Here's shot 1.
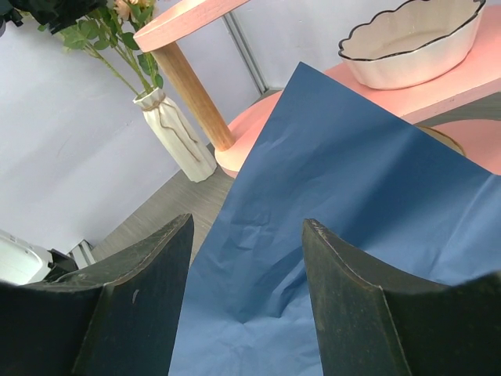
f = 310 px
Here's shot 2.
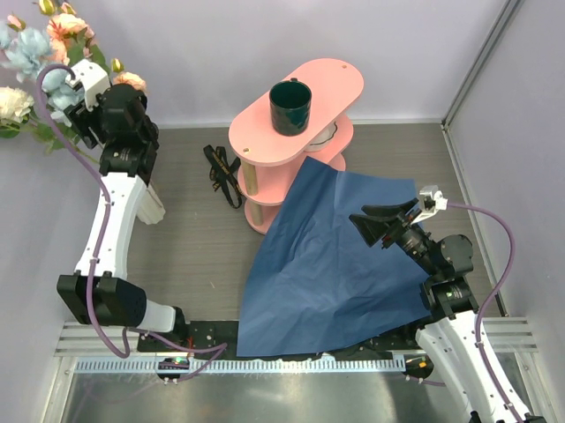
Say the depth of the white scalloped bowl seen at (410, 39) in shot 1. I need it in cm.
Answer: 37.4 centimetres from the camera.
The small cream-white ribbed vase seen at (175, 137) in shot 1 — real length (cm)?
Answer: Maybe 23.5 centimetres.
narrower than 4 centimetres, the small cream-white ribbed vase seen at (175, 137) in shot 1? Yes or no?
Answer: No
